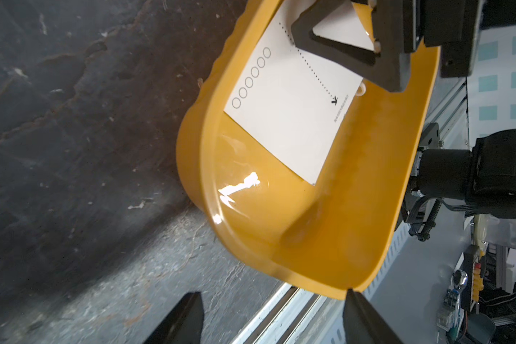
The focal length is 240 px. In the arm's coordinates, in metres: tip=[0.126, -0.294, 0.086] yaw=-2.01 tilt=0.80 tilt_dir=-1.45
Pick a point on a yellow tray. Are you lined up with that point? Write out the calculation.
Yellow tray: pixel (312, 235)
Spot straight below the gripper: (195, 250)
Error right in the image ≈ 0.096 m
Error up in the image ≈ -0.009 m, ignoring height (the point only appears above the landing spot because of the viewpoint)
Image right, in the arm's axes = (cos(yaw), sin(yaw)) = (cos(-2.01), sin(-2.01)) = (-0.425, -0.905)
Image up, in the arm's axes = (-sin(yaw), cos(yaw)) = (0.905, -0.425)
Move = error right · image right + error up · image up = 0.096 · (-0.425, -0.905) + (-0.009) · (0.905, -0.425) = (-0.049, -0.083) m
Target = tip + move = (0.126, -0.294) + (-0.049, -0.083) = (0.077, -0.377) m
Distance to move = √((-0.049)² + (-0.083)²) = 0.096 m
Lined up (within 0.02 m)? 0.096 ≥ 0.02, so no
